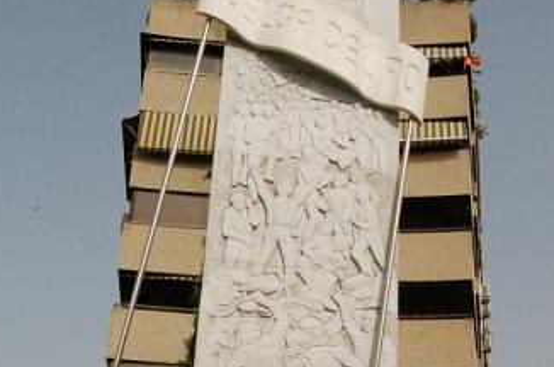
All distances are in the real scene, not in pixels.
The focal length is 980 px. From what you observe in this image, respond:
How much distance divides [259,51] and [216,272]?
2965 mm

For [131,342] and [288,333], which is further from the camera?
[131,342]

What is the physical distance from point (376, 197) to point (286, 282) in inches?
64.1

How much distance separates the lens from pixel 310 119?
40.9 ft

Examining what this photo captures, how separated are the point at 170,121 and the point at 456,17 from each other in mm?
8793

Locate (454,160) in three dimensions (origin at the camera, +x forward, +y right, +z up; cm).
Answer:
(2757, 492, 62)

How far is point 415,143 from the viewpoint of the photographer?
27590 millimetres

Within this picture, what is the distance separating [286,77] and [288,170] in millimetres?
1267

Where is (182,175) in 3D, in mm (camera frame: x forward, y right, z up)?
(26802, -2562, 201)

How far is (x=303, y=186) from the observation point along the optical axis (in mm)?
12131

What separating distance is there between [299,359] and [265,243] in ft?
4.74

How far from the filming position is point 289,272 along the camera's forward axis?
11.7 metres

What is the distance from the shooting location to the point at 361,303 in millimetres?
11828

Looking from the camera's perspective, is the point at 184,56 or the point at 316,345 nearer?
the point at 316,345

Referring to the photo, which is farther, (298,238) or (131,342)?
(131,342)

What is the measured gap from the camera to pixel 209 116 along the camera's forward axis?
27633mm

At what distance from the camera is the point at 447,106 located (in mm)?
28278

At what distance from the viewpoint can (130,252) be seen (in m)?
26.3

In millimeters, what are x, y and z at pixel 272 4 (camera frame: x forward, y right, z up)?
(12681, -57, 2247)

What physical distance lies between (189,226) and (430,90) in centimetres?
807

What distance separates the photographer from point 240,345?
1138 cm
